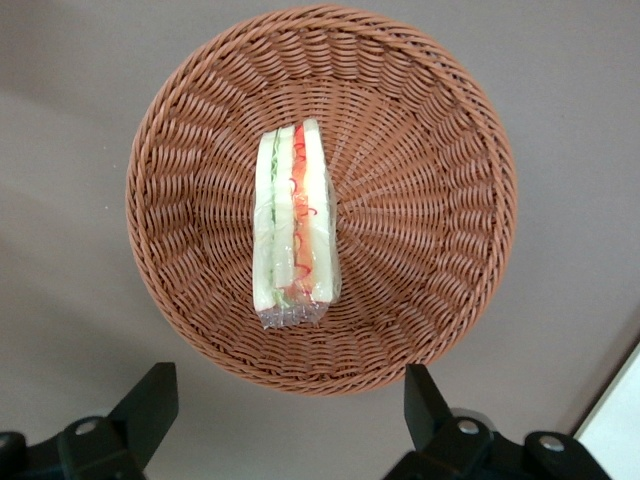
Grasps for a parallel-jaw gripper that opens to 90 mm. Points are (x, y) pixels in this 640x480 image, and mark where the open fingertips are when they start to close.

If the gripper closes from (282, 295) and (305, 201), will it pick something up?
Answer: No

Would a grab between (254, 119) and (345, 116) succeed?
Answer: No

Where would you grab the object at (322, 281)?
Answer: [[239, 249], [347, 248]]

